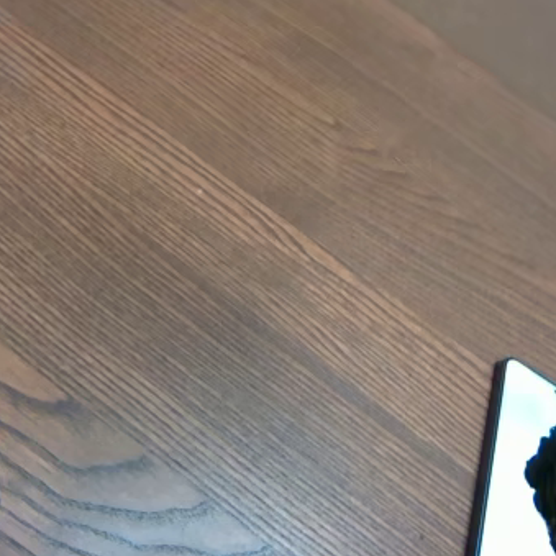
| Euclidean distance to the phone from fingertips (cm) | 27.2 |
